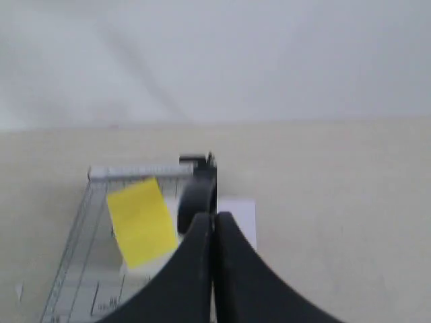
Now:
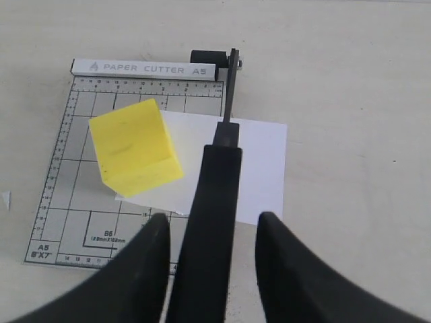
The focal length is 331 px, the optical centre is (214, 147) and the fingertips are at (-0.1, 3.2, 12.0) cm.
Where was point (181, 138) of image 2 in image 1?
[174, 217]
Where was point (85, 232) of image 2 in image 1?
[93, 303]
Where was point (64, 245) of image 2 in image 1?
[73, 316]
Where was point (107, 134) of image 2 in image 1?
[120, 205]
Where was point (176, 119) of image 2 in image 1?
[170, 203]
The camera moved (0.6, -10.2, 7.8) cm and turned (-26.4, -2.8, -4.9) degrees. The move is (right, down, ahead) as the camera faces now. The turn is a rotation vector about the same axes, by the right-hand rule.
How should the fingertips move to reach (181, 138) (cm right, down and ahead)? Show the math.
Same point in image 1: (174, 217)
Lens distortion: small
Without the rotation = (174, 217) rotated by (26.4, 2.8, 4.9) degrees = (191, 59)
Disparity in y = 59 - 138 = -79 px
Pixels from centre = 59 - 147 = -88 px
Depth = (focal length * move down - pixels from centre * move ahead) / disparity = (331 * (-10.2) - (-88) * 7.8) / (-79) = (-3376.2 - (-686.4)) / (-79) = -2689.8 / (-79) = 34.0 cm
Right of the camera = (x - centre x) * depth / focal length = (181 - 214) * 34.0 / 331 = -3.4 cm
Down from the camera = (y - centre y) * depth / focal length = (138 - 147) * 34.0 / 331 = -0.9 cm
Offset = (right, down, depth) - fingertips = (-3.4, -0.9, 34.0) - (-0.1, 3.2, 12.0) = (-3.3, -4.1, 22.0) cm
Between the fingers? no
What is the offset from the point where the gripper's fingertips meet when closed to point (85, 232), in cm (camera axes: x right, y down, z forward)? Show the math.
Same point in image 1: (93, 303)
Lens distortion: small
Without the rotation = (93, 303) rotated by (26.4, 2.8, 4.9) degrees = (116, 131)
Disparity in y = 131 - 232 = -101 px
Pixels from centre = 131 - 147 = -16 px
Depth = (focal length * move down - pixels from centre * move ahead) / disparity = (331 * (-10.2) - (-16) * 7.8) / (-101) = (-3376.2 - (-124.8)) / (-101) = -3251.4 / (-101) = 32.2 cm
Right of the camera = (x - centre x) * depth / focal length = (85 - 214) * 32.2 / 331 = -12.5 cm
Down from the camera = (y - centre y) * depth / focal length = (232 - 147) * 32.2 / 331 = 8.3 cm
Offset = (right, down, depth) - fingertips = (-12.5, 8.3, 32.2) - (-0.1, 3.2, 12.0) = (-12.4, 5.1, 20.2) cm
Between the fingers? no
